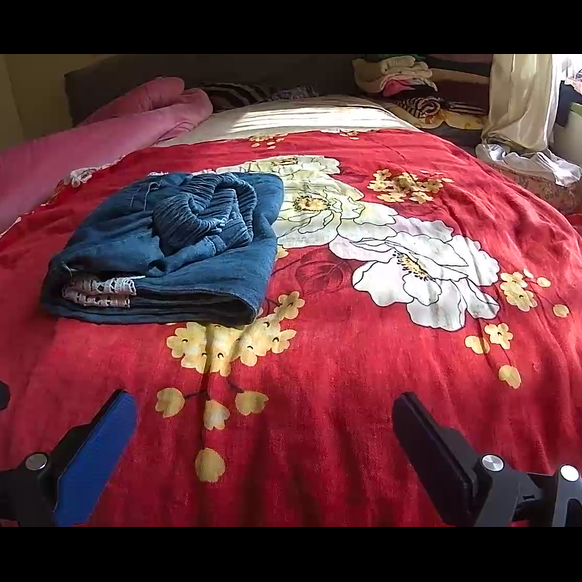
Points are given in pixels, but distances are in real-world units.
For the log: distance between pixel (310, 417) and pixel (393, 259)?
14.8 centimetres
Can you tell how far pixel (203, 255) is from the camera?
23.9 centimetres
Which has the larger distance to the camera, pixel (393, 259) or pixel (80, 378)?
Pixel (393, 259)
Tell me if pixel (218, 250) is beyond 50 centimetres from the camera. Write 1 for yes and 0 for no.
0
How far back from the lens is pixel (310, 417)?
15.0 centimetres
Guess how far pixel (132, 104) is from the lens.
113.8 centimetres
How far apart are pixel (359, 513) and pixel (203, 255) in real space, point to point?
20.3 centimetres
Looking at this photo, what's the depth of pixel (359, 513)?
11.6 centimetres
